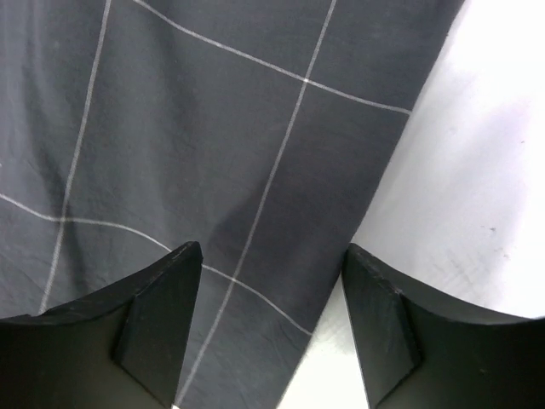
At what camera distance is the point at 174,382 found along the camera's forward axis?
0.113 meters

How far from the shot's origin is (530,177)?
12.9 cm

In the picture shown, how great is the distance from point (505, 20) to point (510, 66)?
0.018 m

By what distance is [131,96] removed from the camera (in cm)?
14.9

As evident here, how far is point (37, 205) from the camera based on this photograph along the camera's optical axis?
6.08 inches

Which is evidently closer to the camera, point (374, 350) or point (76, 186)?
point (374, 350)

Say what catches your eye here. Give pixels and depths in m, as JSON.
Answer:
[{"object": "cloth", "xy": [213, 145], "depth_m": 0.145}]

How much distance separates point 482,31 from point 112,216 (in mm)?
175

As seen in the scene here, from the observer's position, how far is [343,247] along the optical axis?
13.9 centimetres

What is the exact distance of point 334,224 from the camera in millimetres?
139

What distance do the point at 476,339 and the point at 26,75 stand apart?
192 millimetres

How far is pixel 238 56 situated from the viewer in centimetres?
14.1

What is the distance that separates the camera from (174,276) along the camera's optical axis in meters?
0.112

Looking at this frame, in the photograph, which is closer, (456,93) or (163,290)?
(163,290)

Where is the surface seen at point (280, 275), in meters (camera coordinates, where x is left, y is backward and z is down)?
(-0.005, -0.146, 0.031)

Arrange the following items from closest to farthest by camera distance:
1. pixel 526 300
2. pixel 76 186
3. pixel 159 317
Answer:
pixel 159 317, pixel 526 300, pixel 76 186

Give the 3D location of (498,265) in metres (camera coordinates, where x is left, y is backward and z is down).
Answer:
(-0.093, -0.134, 0.025)

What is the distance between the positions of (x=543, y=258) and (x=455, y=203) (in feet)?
0.127
